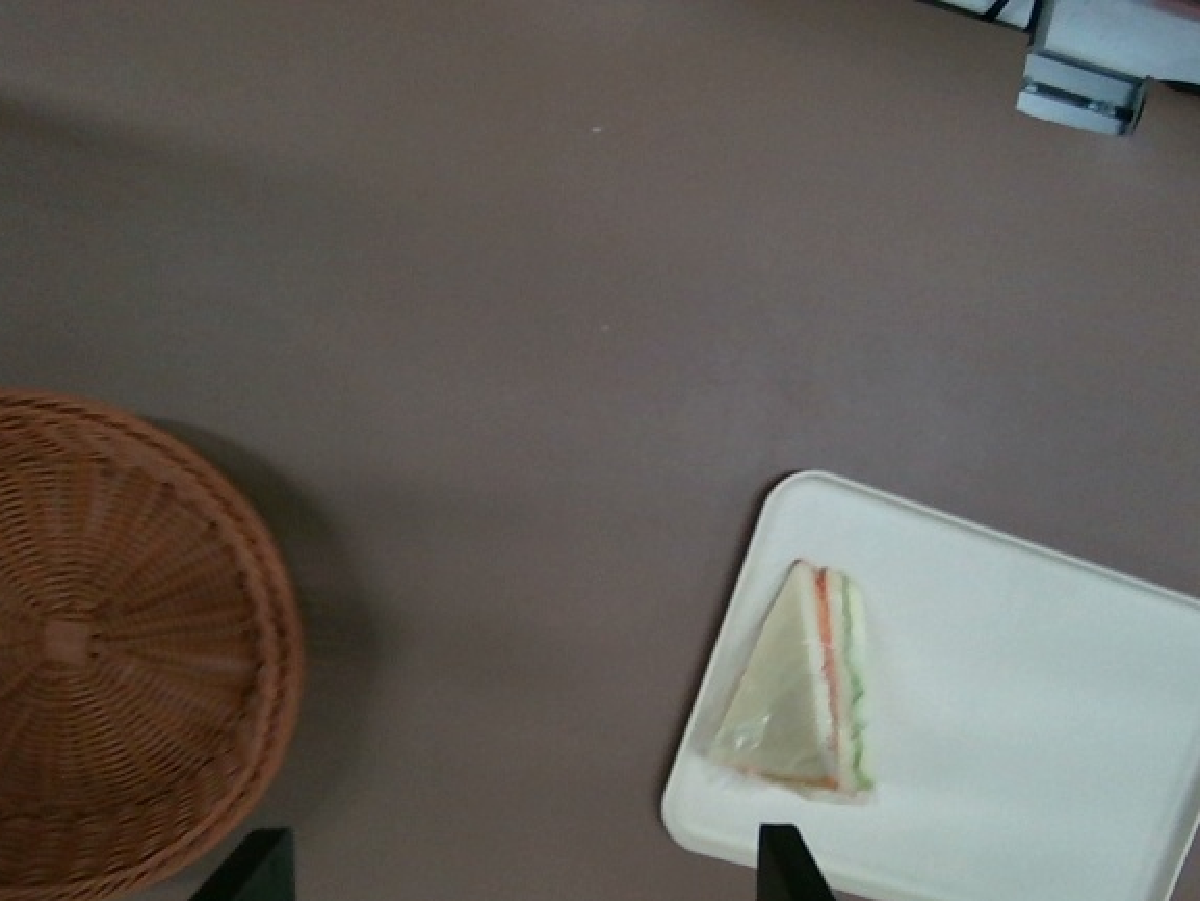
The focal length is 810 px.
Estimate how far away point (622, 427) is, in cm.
51.7
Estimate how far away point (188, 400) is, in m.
0.490
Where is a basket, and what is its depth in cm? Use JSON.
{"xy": [115, 644], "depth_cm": 48.5}
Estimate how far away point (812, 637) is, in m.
0.530
